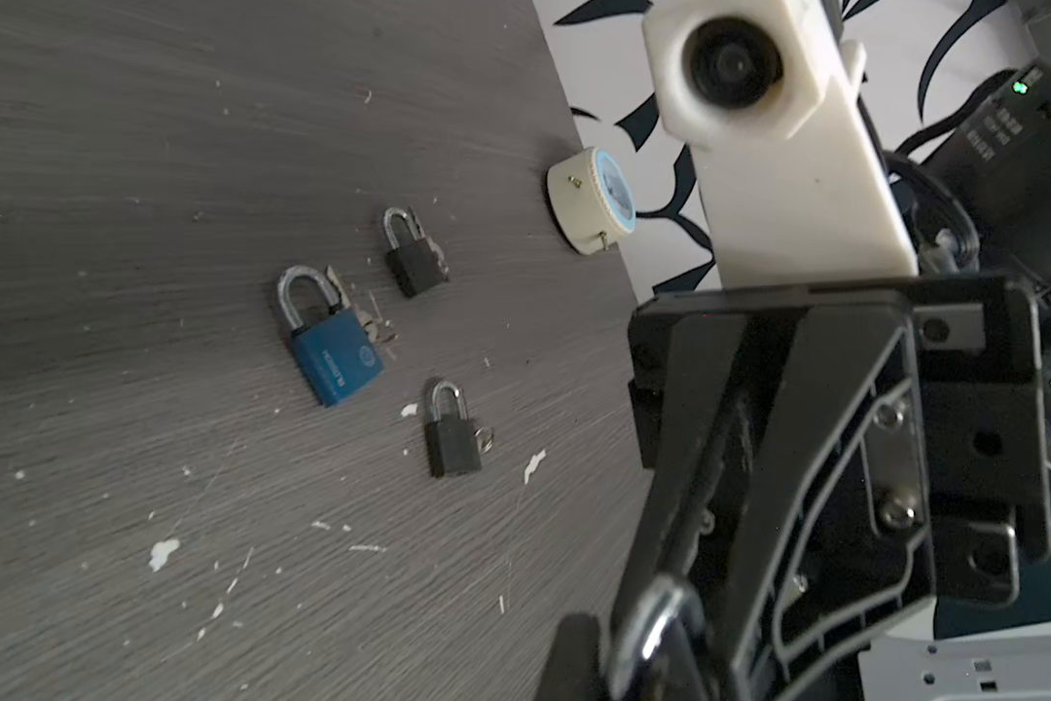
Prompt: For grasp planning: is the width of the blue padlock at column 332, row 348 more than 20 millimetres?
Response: Yes.

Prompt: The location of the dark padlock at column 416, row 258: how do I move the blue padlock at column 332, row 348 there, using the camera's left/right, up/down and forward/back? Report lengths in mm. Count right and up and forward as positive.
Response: 17, 43, 79

